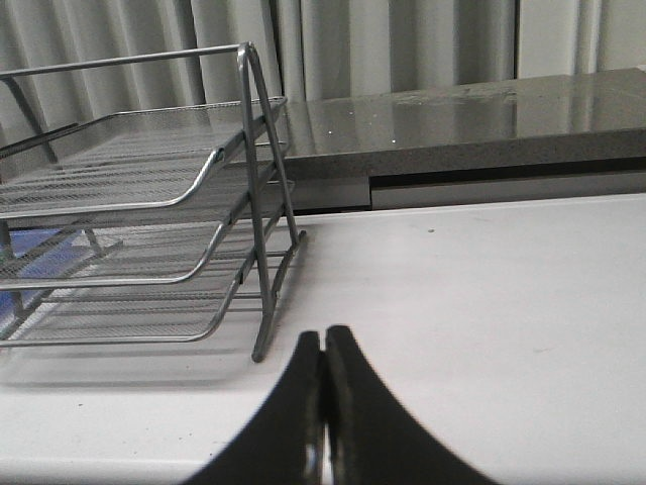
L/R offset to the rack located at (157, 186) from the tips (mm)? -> left by 148
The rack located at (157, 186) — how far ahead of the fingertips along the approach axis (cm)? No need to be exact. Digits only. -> 32
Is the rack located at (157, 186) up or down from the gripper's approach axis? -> down
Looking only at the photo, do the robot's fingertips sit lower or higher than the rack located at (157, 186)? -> lower
